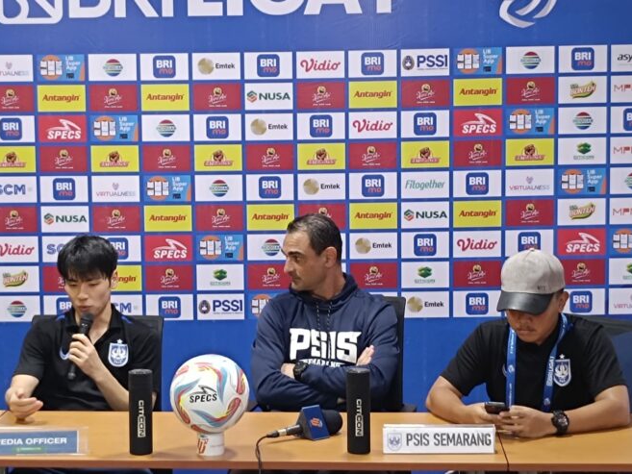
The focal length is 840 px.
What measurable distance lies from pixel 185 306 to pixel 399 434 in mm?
2070

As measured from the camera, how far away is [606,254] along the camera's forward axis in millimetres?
4246

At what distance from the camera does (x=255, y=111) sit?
417cm

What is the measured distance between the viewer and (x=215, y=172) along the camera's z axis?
419 centimetres

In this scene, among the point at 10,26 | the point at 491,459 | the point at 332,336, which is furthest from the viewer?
the point at 10,26

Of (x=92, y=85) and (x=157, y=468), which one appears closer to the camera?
(x=157, y=468)

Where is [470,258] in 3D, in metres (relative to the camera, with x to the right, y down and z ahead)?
(0.78, 0.11, 4.24)

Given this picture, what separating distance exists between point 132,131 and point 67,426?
191 centimetres

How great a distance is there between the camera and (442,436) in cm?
240

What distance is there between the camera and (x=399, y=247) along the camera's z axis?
4244mm

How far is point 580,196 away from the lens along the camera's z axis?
4.22 meters

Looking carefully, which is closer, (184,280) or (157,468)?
(157,468)

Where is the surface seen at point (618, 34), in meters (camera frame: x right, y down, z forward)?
(1.48, -0.99, 4.16)

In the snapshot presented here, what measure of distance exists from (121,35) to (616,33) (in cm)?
243

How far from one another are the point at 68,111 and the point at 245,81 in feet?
2.93

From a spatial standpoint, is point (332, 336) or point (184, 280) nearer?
point (332, 336)

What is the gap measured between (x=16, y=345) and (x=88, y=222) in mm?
734

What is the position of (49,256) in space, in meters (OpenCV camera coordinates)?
(-1.35, 0.10, 4.22)

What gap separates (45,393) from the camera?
3.02 m

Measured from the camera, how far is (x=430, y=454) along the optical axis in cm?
239

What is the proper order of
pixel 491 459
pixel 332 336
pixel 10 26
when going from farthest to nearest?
pixel 10 26, pixel 332 336, pixel 491 459

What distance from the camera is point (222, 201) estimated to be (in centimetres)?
421

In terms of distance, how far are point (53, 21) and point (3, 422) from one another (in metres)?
2.23
